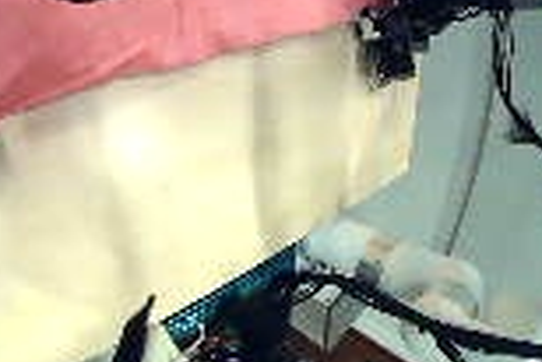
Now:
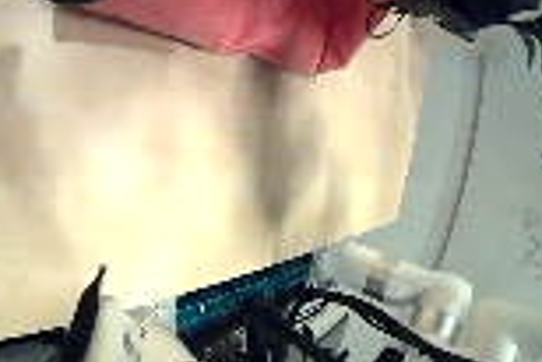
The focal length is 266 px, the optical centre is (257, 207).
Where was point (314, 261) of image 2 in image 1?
[303, 244]
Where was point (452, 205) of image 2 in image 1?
[476, 138]
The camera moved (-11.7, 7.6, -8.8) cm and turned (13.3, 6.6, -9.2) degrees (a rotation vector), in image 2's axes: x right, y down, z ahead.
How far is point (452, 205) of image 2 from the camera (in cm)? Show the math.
Match in image 1: (476, 138)
Lens distortion: too large to triangulate
Depth ≈ 103.6 cm
